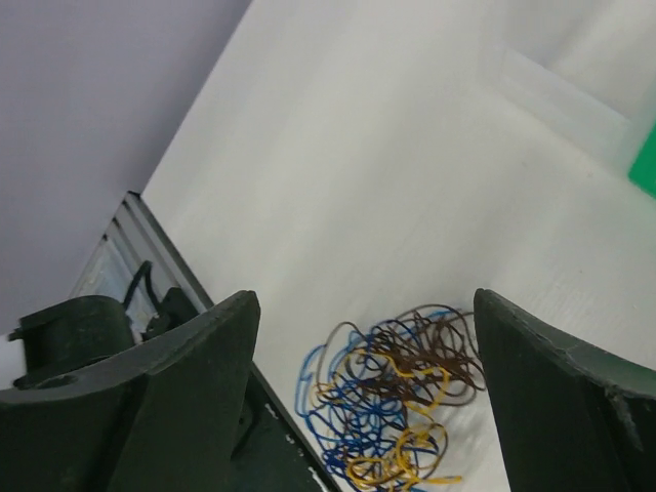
Next: the point at (113, 148) or the point at (624, 456), which is closer to the camera?
The point at (624, 456) sits closer.
The point at (540, 88) or the point at (158, 409): which one is nearer the camera?
Pretty sure it's the point at (158, 409).
what depth is the point at (224, 409) at
Estimated at 117 mm.
Is the point at (248, 113) more in the foreground than the point at (487, 432)?
no
